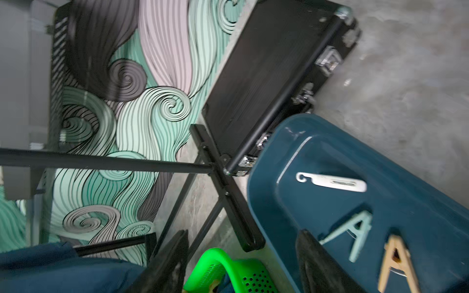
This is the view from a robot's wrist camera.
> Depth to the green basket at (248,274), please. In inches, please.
9.9 inches
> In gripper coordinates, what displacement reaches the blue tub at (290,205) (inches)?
Right 3.3 inches / down 4.7 inches / forward 5.5 inches
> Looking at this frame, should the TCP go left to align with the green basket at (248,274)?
No
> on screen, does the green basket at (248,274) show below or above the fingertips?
Below
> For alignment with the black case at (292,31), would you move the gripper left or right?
Right
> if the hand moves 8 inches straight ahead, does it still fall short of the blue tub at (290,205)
No
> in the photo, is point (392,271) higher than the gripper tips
No
